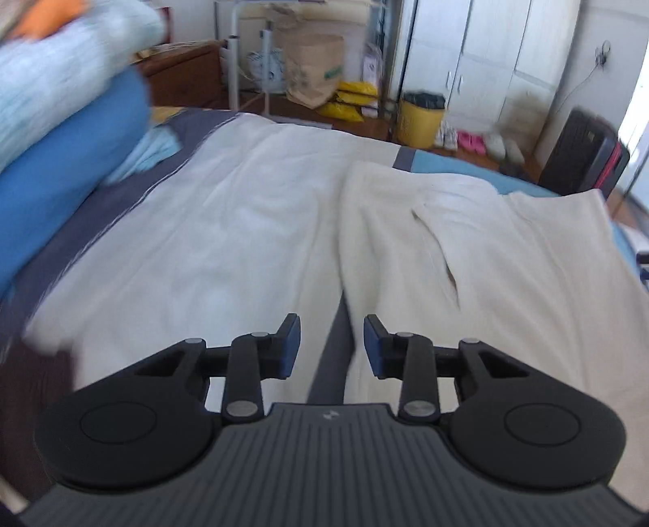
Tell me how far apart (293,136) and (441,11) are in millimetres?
1354

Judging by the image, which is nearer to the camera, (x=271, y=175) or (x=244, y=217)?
(x=244, y=217)

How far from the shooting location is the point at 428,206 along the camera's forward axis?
1.179 feet

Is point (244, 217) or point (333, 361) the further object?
point (244, 217)

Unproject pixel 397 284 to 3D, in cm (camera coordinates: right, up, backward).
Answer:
(6.5, -3.0, -28.3)

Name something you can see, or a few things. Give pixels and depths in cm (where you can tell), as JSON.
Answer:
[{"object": "brown sack", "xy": [312, 69], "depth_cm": 115.0}, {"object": "dark suitcase", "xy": [583, 158]}, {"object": "yellow bin", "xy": [420, 122], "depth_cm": 126.4}]

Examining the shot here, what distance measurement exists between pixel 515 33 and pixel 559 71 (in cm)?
38.7

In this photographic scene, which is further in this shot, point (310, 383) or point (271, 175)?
point (271, 175)

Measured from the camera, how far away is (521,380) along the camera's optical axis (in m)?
0.06

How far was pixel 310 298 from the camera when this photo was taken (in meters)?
0.28

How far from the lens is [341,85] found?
1440mm

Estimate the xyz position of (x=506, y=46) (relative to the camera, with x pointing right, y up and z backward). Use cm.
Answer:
(97.0, 113.0, -115.5)

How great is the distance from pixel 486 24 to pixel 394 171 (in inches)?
58.05

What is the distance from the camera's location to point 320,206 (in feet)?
1.24

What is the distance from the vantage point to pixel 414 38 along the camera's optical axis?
1242 mm

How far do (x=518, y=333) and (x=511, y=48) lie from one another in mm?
1717

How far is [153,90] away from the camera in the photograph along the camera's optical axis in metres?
0.67

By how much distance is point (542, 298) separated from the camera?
0.27m
